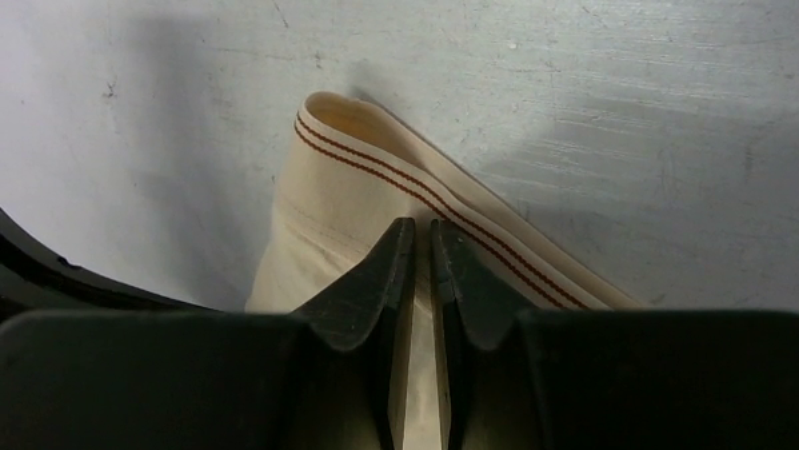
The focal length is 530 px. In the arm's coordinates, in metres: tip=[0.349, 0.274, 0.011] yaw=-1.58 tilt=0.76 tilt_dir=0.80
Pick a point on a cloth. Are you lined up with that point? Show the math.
Cloth: at (360, 171)
Spot straight below the gripper: (420, 217)
Offset right in the image ≈ -0.020 m
Offset up in the image ≈ 0.010 m
Image right, in the arm's axes = (cos(yaw), sin(yaw)) = (cos(-1.58), sin(-1.58)) = (-0.009, -1.000)
Image up, in the arm's axes = (-sin(yaw), cos(yaw)) = (1.000, -0.009)
Move = offset right × image right + offset up × image up = -0.020 × (-0.009, -1.000) + 0.010 × (1.000, -0.009) = (0.010, 0.020) m
New position = tip + move = (0.349, 0.274) + (0.010, 0.020) = (0.359, 0.294) m
Distance to move = √(0.010² + 0.020²) = 0.022 m
Lined up (within 0.02 m)? 0.022 ≥ 0.02, so no
